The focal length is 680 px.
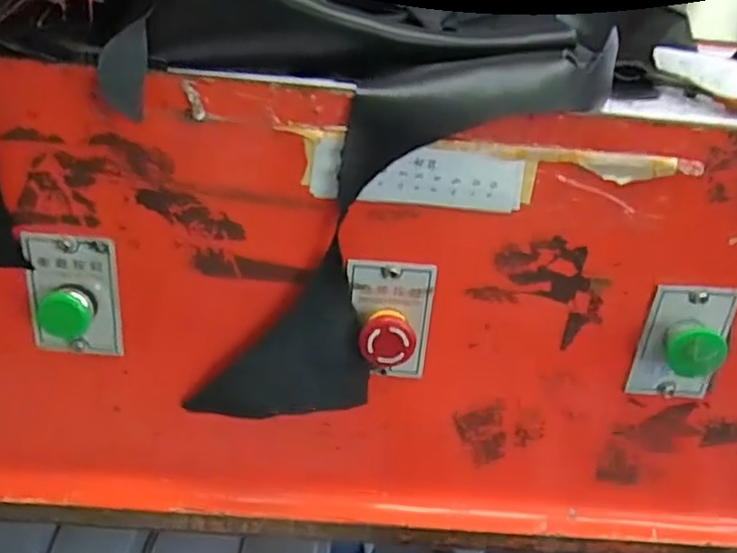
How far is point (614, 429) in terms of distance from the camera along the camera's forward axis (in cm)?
51.6

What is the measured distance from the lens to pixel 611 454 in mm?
528

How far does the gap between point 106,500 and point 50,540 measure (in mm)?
87

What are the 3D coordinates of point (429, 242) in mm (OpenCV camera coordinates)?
(40, -22, 449)

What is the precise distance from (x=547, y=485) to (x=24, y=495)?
40.7cm

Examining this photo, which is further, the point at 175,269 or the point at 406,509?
the point at 406,509

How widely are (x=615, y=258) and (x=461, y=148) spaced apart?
0.131 meters

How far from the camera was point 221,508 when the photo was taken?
20.94 inches

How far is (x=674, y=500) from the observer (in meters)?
0.538

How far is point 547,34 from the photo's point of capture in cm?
47.9

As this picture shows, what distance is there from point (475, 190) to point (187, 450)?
0.293 meters

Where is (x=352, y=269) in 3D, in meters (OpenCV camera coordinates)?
(-0.011, -0.004, 0.450)

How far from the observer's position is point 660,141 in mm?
411

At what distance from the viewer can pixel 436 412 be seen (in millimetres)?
511

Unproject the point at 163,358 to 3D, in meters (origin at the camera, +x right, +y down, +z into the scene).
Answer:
(-0.148, 0.059, 0.490)

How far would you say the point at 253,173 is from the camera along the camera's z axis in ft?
1.392

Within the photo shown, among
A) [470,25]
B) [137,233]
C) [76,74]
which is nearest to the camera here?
[76,74]

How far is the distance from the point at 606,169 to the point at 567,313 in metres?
0.105

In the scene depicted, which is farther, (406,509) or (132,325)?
(406,509)

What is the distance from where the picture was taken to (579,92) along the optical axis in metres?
0.417

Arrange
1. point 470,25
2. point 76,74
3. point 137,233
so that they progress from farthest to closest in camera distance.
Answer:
point 470,25 > point 137,233 > point 76,74

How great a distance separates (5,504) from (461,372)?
14.30 inches

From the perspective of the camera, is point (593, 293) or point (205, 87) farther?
point (593, 293)
